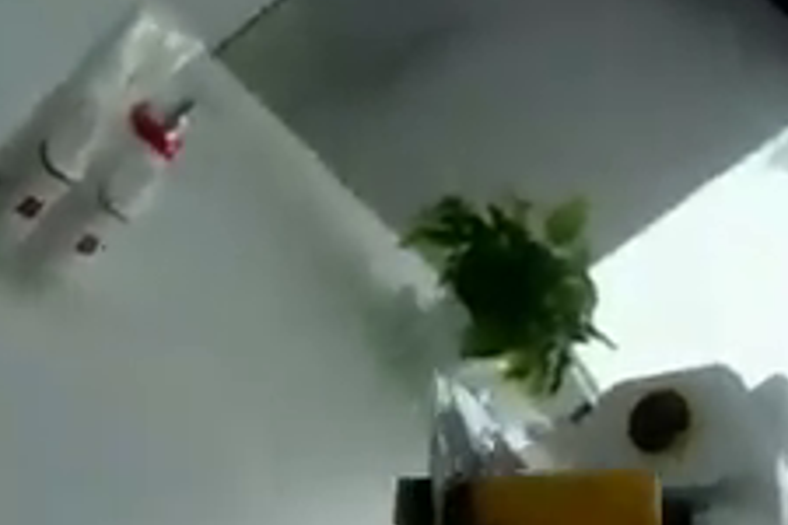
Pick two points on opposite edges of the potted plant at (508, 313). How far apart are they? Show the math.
Physical size ~ 29.5 cm
Edge pixels: (494, 205), (517, 379)
Apparent size = sqrt((517 - 494)**2 + (379 - 205)**2) = 176 px
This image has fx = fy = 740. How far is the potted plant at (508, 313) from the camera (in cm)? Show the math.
Depth = focal length * physical size / apparent size = 740 * 29.5 / 176 = 124.0 cm
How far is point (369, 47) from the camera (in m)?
3.347
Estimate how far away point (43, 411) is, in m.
0.375
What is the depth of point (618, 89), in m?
2.919
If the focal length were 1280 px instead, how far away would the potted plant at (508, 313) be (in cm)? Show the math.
Depth = focal length * physical size / apparent size = 1280 * 29.5 / 176 = 214.5 cm
